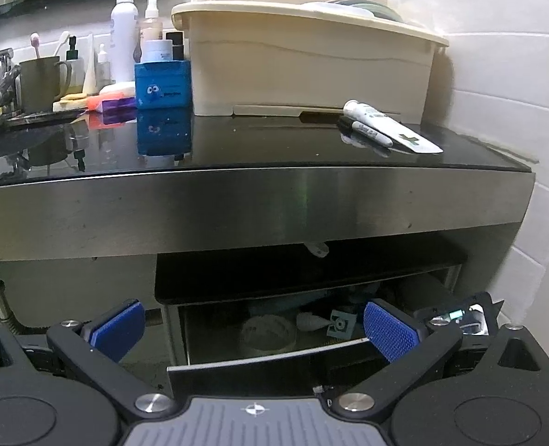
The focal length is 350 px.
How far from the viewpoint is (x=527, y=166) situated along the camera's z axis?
36.9 centimetres

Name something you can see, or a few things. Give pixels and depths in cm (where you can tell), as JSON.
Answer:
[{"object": "mug", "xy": [41, 83], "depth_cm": 53.2}, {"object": "white tube", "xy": [392, 125], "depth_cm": 39.7}, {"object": "open drawer", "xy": [270, 355]}, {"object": "black marker", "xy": [364, 131], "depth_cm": 37.7}, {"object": "black counter", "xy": [225, 144], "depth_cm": 31.2}, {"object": "blue box", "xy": [164, 86], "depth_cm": 49.2}]

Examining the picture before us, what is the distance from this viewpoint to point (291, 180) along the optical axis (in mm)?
273

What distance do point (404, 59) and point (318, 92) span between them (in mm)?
153

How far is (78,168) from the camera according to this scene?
24.1 cm

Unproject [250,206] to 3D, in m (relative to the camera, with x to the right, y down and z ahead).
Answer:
(-0.019, -0.013, 0.274)

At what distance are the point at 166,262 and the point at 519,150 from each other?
1.669 ft

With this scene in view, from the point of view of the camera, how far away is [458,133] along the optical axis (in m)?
0.504

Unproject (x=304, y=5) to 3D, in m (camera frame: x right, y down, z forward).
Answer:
(0.042, -0.280, 0.381)

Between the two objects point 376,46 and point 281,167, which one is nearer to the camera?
point 281,167

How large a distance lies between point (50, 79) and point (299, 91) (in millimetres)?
500

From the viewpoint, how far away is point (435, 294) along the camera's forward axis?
50.0 centimetres

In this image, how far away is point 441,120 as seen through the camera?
539mm

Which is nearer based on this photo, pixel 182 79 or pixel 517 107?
pixel 517 107

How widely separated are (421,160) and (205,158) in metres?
0.204

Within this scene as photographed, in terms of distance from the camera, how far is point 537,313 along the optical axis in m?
0.359

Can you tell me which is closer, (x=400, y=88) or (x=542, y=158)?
(x=542, y=158)

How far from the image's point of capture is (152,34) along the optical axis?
564 mm
